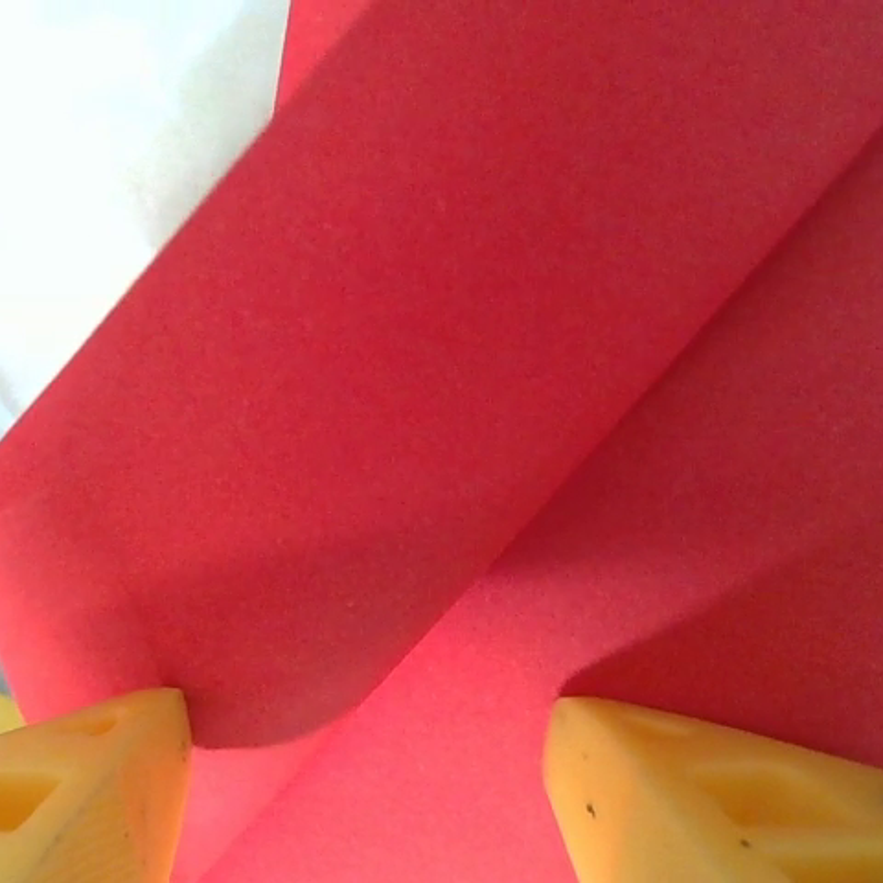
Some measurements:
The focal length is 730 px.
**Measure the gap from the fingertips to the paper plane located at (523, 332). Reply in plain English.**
Straight-line range from the fingertips to the paper plane located at (523, 332): 0.053 meters.

